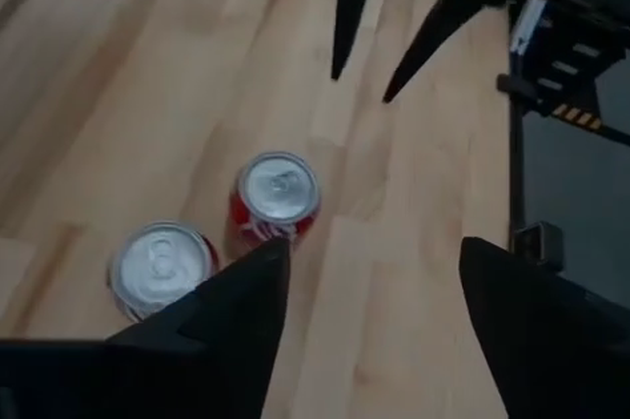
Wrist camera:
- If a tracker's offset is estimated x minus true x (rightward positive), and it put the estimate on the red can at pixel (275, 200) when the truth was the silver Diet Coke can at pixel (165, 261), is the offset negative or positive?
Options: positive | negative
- positive
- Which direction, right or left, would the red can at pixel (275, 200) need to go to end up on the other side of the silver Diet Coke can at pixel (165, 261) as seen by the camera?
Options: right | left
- left
